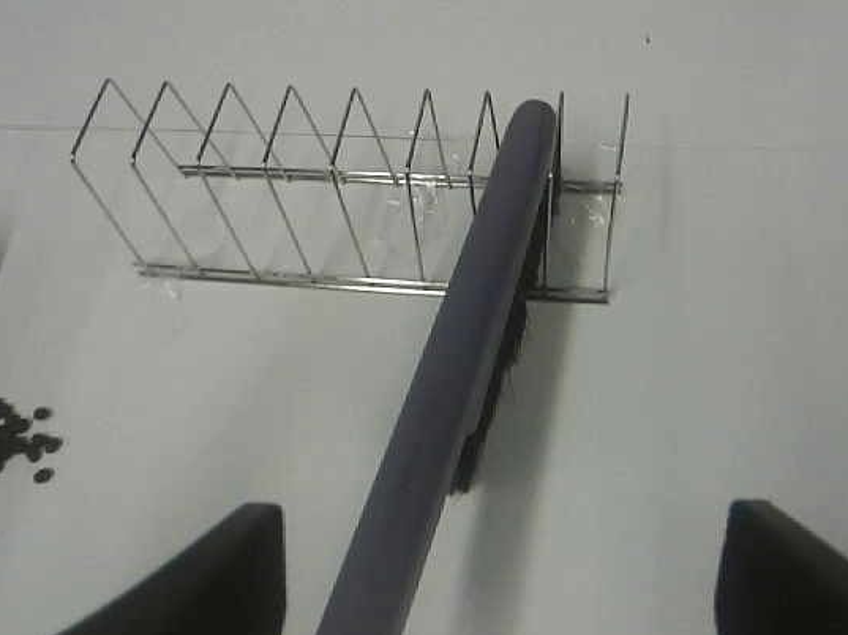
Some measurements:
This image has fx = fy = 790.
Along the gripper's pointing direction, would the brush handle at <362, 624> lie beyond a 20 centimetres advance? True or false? false
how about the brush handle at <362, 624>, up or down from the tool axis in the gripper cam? down
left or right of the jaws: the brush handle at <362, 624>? left
